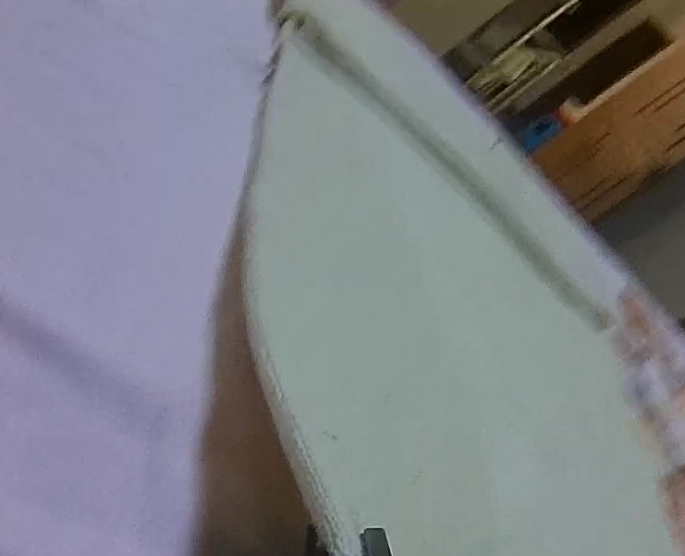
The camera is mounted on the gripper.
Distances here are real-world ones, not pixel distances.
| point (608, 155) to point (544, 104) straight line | 2.2 m |
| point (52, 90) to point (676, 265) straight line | 3.3 m |
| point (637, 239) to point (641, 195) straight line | 0.3 m |
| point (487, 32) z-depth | 3.2 m |
